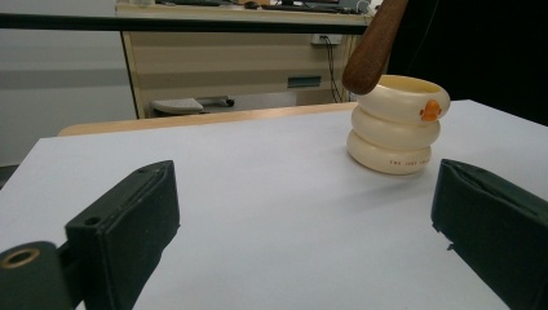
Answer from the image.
does the camera sit more than 1000 millimetres from point column 167, row 57
=> Yep.
Please report the distance between the lens and point column 210, row 235. Measure in mm. Number only.
=> 235
Next, the distance between point column 167, row 57 and point column 111, row 65. Measure in mm. Number only.
=> 236
What is the depth value of point column 291, row 193 in mm? Number only.
=> 294
